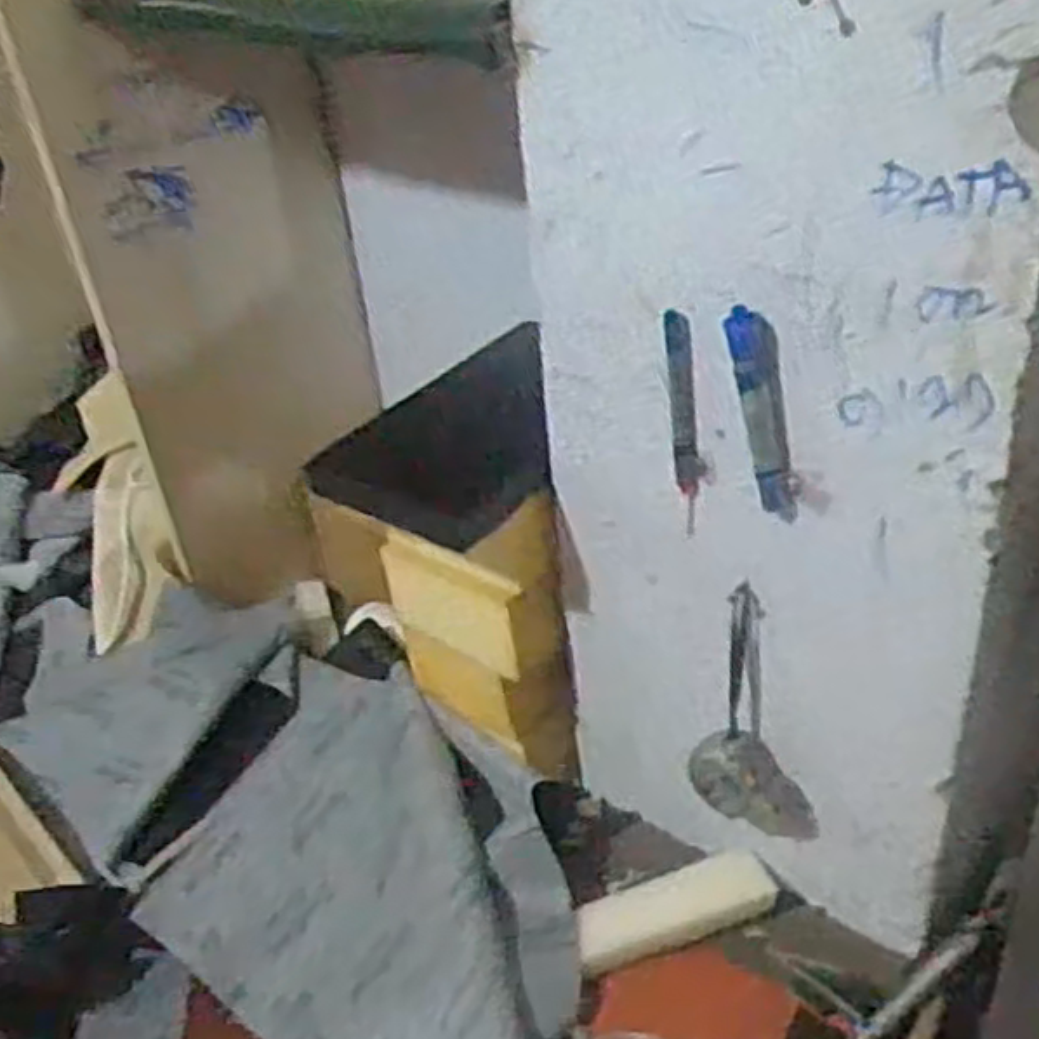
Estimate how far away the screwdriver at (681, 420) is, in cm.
78.1
